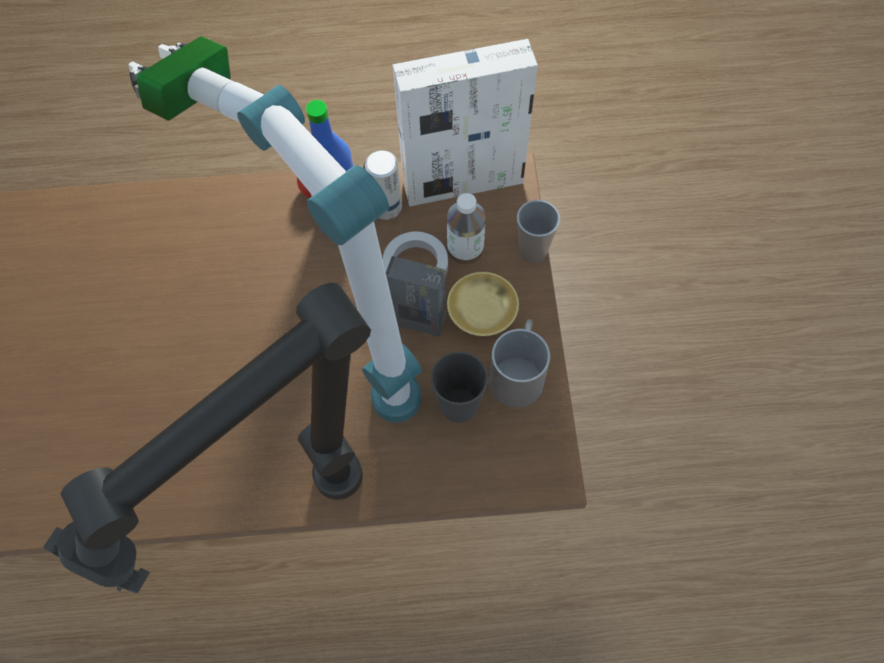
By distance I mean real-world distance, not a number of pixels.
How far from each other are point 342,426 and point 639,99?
68.59 inches

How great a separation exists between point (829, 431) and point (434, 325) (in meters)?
1.187

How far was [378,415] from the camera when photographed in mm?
1397

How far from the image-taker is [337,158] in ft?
4.461

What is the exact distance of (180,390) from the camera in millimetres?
1424

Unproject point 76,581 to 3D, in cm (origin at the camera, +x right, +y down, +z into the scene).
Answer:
(-81.5, 55.8, 198.8)

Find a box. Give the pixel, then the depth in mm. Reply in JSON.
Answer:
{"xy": [417, 295], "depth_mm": 1343}

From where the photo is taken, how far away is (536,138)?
8.164ft

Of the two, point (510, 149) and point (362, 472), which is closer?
point (362, 472)

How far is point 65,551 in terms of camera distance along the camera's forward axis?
101.1cm

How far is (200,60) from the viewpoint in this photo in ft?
3.905

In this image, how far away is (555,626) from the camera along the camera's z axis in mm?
1935

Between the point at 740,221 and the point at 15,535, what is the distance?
6.118 feet

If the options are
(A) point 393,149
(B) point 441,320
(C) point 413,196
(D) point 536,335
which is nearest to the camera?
(D) point 536,335

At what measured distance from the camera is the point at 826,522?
6.639 feet

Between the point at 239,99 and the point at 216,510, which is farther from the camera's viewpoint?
the point at 216,510

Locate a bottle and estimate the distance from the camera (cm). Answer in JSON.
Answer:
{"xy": [465, 230], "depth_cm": 142.1}

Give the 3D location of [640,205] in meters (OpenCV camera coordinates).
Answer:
(0.533, -0.337, 2.390)

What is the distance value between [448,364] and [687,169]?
1374 mm
